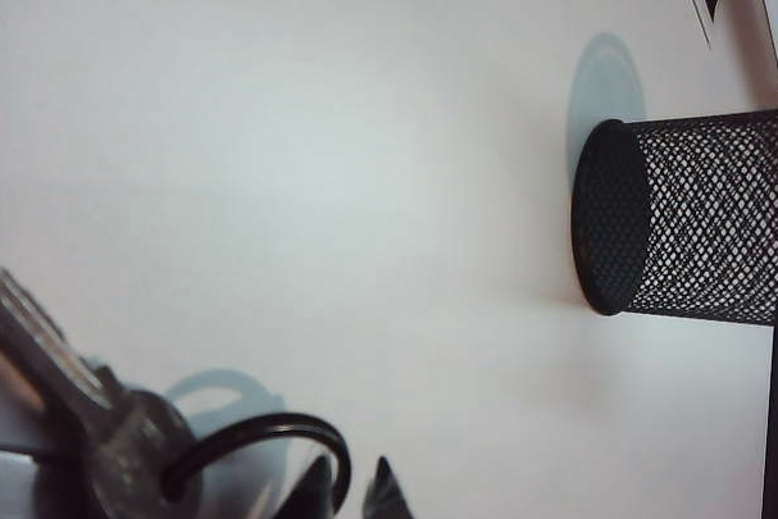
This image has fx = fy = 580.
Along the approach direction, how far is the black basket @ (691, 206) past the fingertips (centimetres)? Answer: 14.3
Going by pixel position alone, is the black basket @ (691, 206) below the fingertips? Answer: no
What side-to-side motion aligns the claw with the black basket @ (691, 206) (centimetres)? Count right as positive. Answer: 11.8
